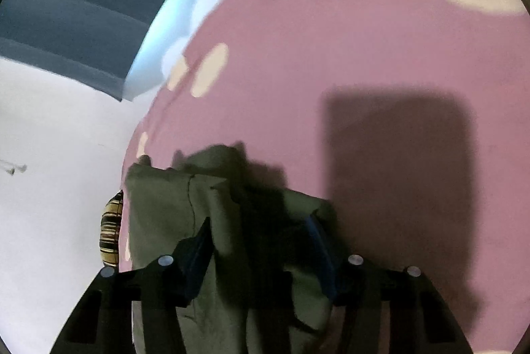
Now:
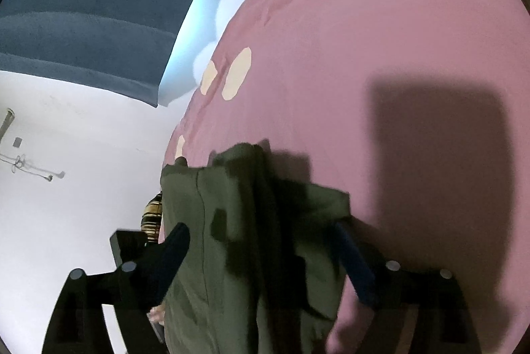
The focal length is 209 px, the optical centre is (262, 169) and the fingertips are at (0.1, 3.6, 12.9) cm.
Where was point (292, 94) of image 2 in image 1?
[270, 98]
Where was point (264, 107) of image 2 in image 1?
[237, 110]
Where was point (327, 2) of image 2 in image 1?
[319, 3]
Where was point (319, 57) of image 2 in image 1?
[304, 61]
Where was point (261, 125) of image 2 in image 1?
[231, 126]
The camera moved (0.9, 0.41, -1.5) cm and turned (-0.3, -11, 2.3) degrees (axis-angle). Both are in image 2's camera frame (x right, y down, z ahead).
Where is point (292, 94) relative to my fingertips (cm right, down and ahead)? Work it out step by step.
Match in image 1: (270, 98)
Lens distortion: too large to triangulate
Estimated depth ≈ 16.9 cm
Right of the camera ≈ 2.6 cm
Down from the camera ≈ -6.3 cm
From the fingertips = (right, down, depth) - fingertips = (2.6, -6.3, 16.9) - (0.1, 3.6, 12.9) = (2.5, -9.9, 4.0) cm
Between the fingers? no
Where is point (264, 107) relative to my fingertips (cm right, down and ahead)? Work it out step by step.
Match in image 1: (237, 110)
Lens distortion: too large to triangulate
Estimated depth ≈ 20.7 cm
Right of the camera ≈ 0.2 cm
Down from the camera ≈ -6.3 cm
From the fingertips = (right, down, depth) - fingertips = (0.2, -6.3, 20.7) - (0.1, 3.6, 12.9) = (0.1, -9.9, 7.8) cm
Between the fingers? no
